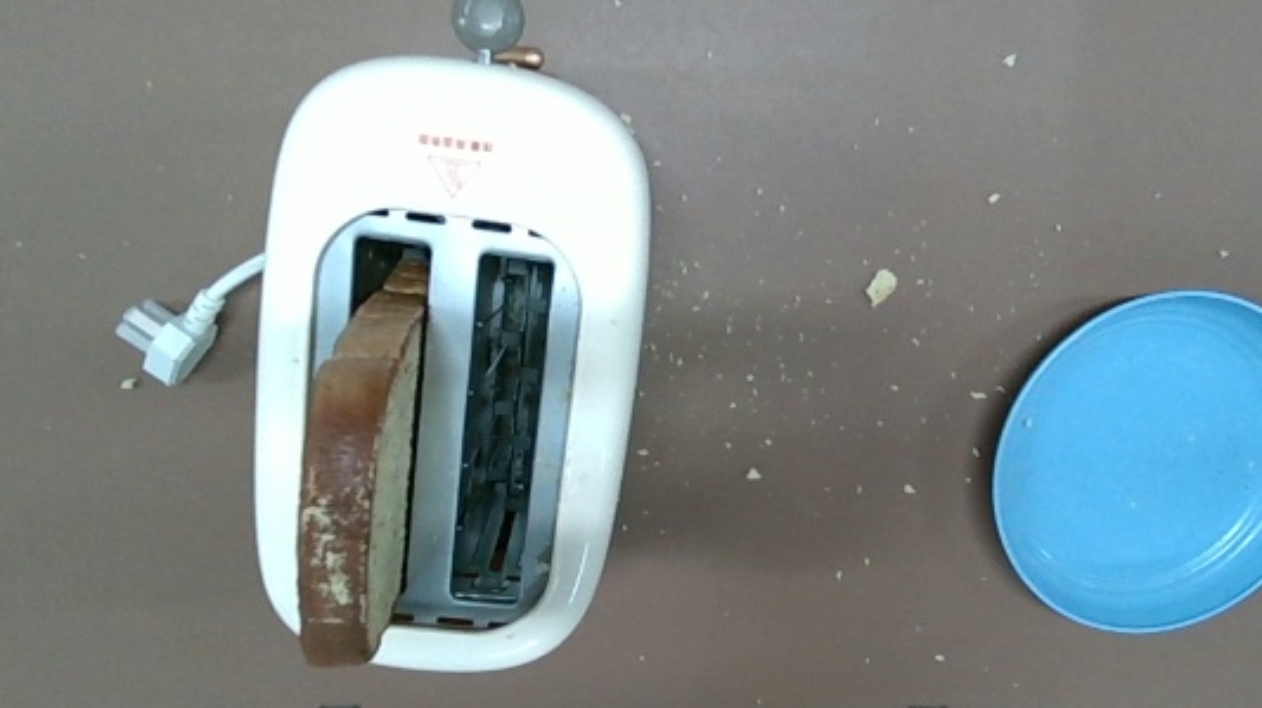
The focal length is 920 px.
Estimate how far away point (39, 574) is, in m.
0.48
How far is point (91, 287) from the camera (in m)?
0.45
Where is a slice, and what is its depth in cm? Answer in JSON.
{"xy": [361, 422], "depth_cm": 24.8}
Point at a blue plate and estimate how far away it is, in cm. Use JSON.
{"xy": [1170, 439], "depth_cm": 52.3}
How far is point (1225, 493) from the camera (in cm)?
53.4
